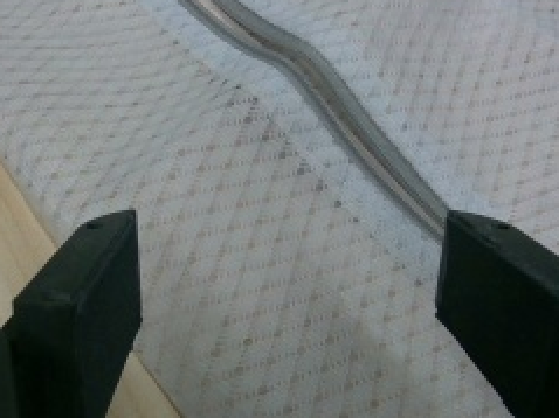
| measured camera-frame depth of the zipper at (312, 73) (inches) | 6.1 |
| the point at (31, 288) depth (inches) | 2.7 |
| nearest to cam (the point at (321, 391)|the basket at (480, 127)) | not visible |
